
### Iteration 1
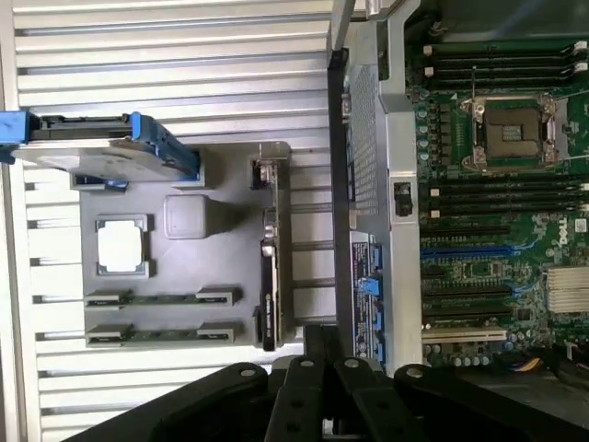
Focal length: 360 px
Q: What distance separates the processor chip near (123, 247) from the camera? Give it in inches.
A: around 14.1 in

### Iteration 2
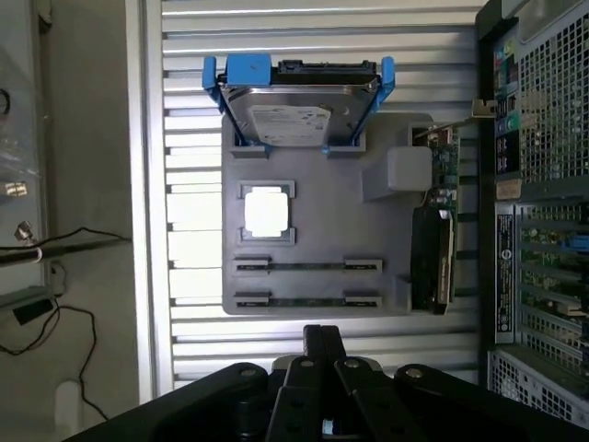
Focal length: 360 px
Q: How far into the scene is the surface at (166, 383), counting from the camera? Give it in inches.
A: around 15.0 in
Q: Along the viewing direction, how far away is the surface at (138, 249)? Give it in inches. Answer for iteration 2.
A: around 14.9 in
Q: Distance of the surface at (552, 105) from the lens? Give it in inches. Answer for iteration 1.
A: around 13.9 in
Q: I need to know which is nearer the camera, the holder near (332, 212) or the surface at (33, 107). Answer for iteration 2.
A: the holder near (332, 212)
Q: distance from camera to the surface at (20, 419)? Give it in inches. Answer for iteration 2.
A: around 50.2 in
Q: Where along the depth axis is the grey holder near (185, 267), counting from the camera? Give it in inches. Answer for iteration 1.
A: around 14.6 in
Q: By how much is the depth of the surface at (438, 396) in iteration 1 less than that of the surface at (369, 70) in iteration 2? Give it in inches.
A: 5.1 in
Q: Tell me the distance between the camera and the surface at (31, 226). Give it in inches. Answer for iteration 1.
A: around 15.1 in
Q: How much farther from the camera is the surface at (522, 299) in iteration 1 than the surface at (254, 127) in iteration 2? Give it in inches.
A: 2.5 in
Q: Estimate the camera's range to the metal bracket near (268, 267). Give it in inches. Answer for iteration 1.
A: around 11.8 in
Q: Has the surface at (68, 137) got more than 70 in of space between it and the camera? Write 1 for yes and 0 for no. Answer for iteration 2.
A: 0
